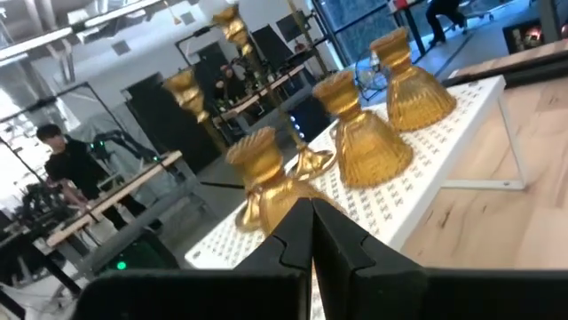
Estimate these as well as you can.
> How far into the scene is the squat holders at (364,141), counting from the camera?
0.249 meters
> Can you measure point (356,241) to the squat holders at (364,141)?
0.189 meters
> depth of point (488,263)
0.289 meters
